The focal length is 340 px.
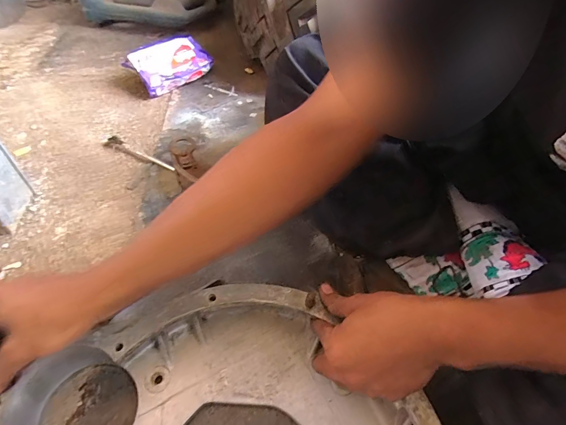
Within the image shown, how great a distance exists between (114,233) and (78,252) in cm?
5.1

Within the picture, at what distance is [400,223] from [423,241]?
34mm

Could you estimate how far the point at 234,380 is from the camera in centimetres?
36.9

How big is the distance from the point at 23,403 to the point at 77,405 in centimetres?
5.5

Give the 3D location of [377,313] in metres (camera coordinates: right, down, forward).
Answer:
(0.080, 0.086, 0.291)

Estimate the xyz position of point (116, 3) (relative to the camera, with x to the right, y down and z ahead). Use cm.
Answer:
(-39.6, -49.6, 81.2)

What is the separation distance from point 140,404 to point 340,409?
0.680 feet

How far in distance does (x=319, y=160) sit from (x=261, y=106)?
42.3 cm

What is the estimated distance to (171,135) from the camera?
2.052 feet

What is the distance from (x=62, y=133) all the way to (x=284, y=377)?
0.560 m

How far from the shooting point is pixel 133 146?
0.599m

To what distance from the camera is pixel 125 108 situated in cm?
66.9

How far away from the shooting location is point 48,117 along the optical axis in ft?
2.089

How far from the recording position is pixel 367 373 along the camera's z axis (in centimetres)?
28.9

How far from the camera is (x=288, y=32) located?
0.618 m

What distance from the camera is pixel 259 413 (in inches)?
14.22

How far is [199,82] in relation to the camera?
2.415 feet

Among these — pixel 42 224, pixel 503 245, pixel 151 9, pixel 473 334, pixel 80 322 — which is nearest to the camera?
pixel 473 334

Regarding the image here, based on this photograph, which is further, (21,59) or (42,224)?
(21,59)

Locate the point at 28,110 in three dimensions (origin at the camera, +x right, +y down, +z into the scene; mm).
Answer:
(-474, -191, 638)

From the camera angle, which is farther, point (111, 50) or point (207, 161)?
point (111, 50)

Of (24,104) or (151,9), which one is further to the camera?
(151,9)

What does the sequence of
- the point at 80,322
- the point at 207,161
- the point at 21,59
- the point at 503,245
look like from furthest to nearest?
the point at 21,59 → the point at 207,161 → the point at 503,245 → the point at 80,322
